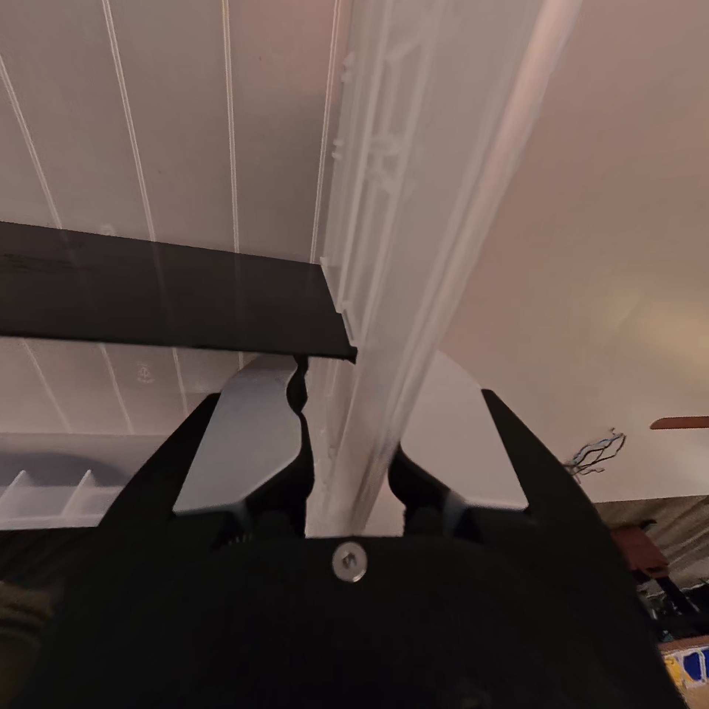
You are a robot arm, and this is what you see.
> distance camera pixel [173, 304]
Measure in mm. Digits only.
99
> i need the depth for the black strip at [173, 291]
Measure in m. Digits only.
0.106
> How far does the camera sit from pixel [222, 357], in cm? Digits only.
18.6
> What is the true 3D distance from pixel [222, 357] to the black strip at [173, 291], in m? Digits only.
0.085
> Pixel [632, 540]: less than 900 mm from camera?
no
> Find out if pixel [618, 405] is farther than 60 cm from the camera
no
